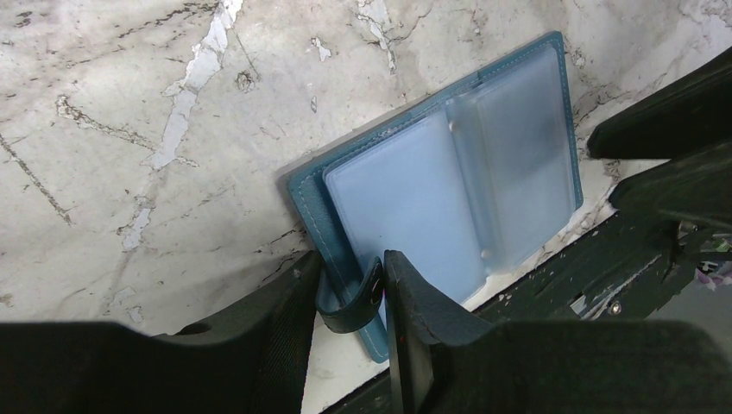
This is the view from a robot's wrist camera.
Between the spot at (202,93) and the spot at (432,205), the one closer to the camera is the spot at (202,93).
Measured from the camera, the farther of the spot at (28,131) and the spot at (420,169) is the spot at (420,169).
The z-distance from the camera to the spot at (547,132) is 187 millimetres.
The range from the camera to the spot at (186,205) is 123 millimetres.
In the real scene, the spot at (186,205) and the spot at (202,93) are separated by 37 millimetres, point to point.
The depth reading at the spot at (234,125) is 125 millimetres.
